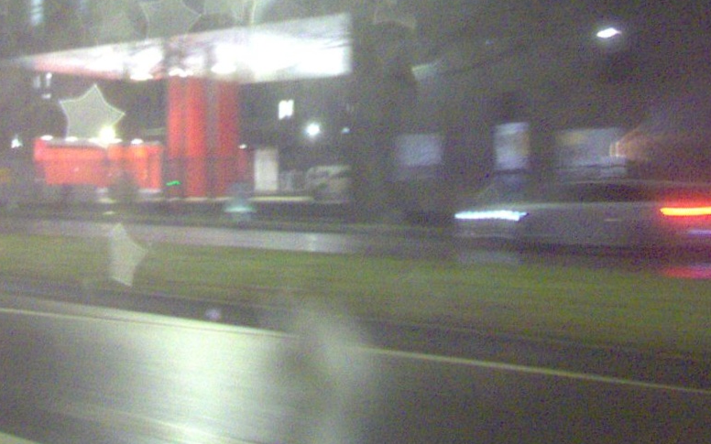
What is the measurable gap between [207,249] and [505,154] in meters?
18.1

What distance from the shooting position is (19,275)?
400 inches

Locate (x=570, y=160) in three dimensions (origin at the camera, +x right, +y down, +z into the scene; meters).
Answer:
(6.28, -1.87, 29.56)

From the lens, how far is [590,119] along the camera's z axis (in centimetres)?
2927

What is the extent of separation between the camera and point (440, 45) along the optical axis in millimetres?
31483

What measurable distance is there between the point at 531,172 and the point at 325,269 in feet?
64.6

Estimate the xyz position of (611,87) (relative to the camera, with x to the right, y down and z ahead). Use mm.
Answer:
(7312, -3912, 28893)

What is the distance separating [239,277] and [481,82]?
70.1ft

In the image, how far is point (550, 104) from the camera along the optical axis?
97.8 ft

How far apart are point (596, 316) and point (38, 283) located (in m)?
5.63

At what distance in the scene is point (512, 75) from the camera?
30294mm

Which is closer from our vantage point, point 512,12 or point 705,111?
point 705,111

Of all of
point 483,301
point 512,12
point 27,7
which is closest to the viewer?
point 483,301

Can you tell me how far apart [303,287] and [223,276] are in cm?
137

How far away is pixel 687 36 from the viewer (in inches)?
1096

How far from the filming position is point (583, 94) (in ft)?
96.1

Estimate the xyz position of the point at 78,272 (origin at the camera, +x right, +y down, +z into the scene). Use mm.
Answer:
(-3357, 616, 10773)

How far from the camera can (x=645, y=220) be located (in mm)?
18098

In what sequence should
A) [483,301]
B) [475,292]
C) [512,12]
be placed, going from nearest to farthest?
[483,301]
[475,292]
[512,12]

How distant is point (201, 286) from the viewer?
9.66 meters

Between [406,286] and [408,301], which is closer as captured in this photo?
[408,301]

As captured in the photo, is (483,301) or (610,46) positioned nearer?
(483,301)

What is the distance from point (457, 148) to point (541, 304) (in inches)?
893
